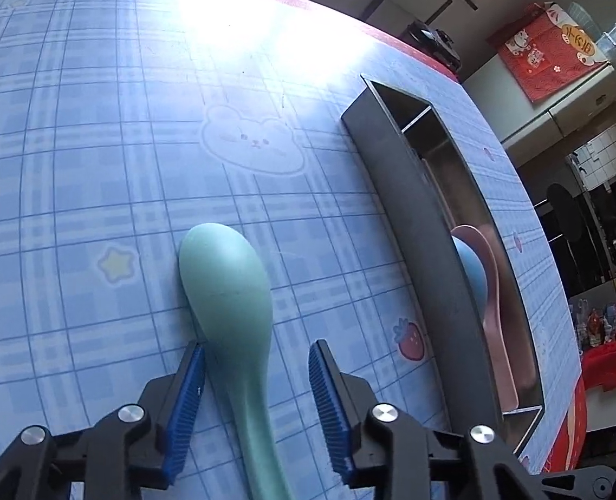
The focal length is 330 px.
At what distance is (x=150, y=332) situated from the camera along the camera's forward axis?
0.112 m

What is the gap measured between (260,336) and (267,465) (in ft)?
0.164

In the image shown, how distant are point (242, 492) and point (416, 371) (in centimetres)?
11.9

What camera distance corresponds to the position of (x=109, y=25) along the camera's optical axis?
6.36 inches

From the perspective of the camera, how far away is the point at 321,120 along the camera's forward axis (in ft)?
0.743

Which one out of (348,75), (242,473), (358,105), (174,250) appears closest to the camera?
(242,473)

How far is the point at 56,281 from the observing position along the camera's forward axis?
0.322ft

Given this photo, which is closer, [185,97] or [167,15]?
[185,97]

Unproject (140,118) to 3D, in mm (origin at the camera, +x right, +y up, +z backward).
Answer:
(-83, 69, -147)

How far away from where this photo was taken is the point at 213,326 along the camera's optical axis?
113 mm

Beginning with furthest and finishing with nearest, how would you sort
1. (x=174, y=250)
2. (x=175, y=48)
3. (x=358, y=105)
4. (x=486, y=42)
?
(x=486, y=42) → (x=358, y=105) → (x=175, y=48) → (x=174, y=250)

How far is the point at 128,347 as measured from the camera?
0.105 meters

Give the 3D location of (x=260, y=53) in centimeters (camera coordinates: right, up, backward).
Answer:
(-3.2, 15.5, -22.8)

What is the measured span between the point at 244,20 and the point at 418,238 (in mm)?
235

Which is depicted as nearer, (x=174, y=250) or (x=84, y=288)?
(x=84, y=288)

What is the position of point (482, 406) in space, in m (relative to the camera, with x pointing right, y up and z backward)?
(0.103, -0.085, -0.157)

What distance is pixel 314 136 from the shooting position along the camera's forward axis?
215 millimetres

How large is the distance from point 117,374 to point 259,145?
0.139 meters

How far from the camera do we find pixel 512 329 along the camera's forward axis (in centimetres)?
21.9

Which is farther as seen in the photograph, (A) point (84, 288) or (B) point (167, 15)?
(B) point (167, 15)

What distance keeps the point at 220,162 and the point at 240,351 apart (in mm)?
97

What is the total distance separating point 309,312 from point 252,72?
0.169 m

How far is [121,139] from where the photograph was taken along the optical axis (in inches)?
5.36
